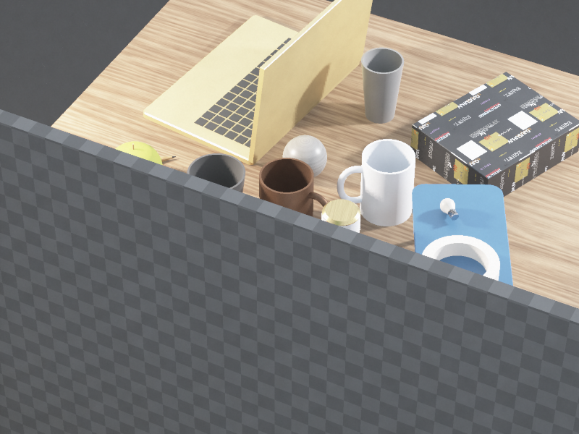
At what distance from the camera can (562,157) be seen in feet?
9.008

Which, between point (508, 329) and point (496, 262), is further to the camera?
point (496, 262)

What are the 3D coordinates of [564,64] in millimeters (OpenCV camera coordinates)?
(602, -334, 3950)

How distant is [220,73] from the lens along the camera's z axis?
9.473 ft

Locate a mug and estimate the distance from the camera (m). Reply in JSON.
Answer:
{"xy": [383, 182], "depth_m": 2.586}

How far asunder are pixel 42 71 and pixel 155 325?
183.4 cm

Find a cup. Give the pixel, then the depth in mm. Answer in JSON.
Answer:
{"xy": [381, 83], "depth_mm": 2752}

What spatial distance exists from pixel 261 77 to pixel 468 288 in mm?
800

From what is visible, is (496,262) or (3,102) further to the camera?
(3,102)

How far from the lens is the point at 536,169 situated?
2713mm

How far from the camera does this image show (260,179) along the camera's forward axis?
2.568 metres

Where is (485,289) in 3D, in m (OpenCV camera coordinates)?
(0.205, 0.076, 1.884)

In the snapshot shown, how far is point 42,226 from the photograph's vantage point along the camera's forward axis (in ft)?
7.105

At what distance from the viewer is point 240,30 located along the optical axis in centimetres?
297.2

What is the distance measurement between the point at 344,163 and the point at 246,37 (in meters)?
0.339

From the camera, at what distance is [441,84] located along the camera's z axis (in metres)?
2.889

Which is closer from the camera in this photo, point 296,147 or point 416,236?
point 416,236

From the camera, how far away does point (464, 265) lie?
96.53 inches

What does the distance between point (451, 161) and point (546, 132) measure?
15.3 cm
